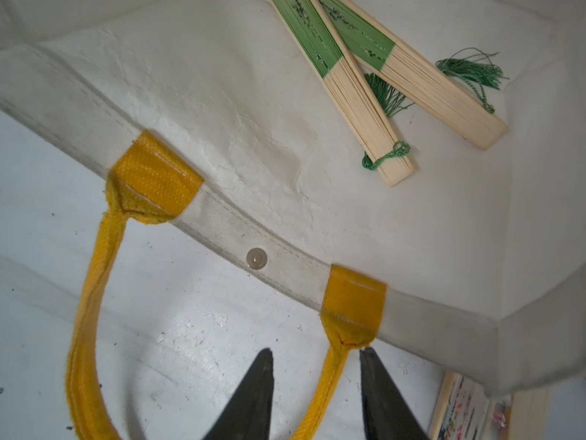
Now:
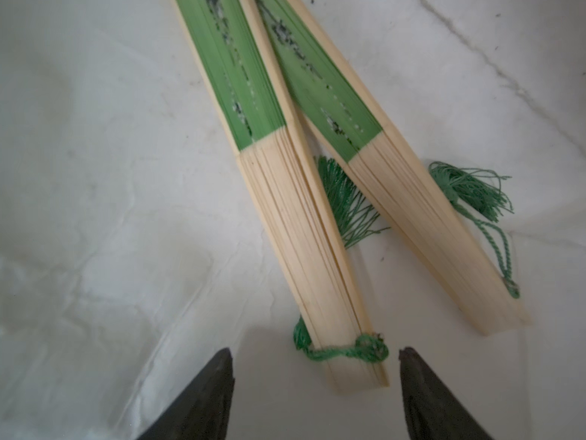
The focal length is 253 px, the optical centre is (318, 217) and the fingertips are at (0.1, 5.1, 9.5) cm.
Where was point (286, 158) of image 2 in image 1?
[346, 70]
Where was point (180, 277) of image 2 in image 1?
[304, 139]
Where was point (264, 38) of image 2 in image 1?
[327, 19]
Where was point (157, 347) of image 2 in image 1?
[301, 167]
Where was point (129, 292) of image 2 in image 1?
[286, 142]
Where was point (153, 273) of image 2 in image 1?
[293, 136]
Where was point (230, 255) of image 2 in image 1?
[324, 133]
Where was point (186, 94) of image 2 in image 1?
[293, 62]
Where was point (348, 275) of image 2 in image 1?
[387, 122]
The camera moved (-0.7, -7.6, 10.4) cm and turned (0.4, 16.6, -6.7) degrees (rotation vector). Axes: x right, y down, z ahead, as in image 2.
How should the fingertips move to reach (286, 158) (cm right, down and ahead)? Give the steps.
Match in image 1: (346, 70)
Lens distortion: small, but non-square pixels can throw off triangulation
Estimated depth ≈ 9.7 cm
Right of the camera ≈ -1.2 cm
Down from the camera ≈ -2.1 cm
From the fingertips = (right, down, depth) − fingertips = (-1.2, -2.1, 9.7) − (0.1, 5.1, 9.5) = (-1.3, -7.2, 0.2) cm
Would the fingertips close on that exact spot? no
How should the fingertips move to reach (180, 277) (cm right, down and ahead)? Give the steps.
Match in image 1: (304, 139)
Lens distortion: small, but non-square pixels can throw off triangulation
Estimated depth ≈ 10.1 cm
Right of the camera ≈ -5.5 cm
Down from the camera ≈ 2.2 cm
From the fingertips = (right, down, depth) − fingertips = (-5.5, 2.2, 10.1) − (0.1, 5.1, 9.5) = (-5.6, -2.9, 0.6) cm
Would the fingertips close on that exact spot? no
